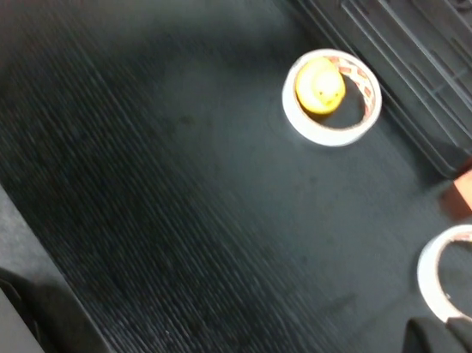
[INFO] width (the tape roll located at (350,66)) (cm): 9.4
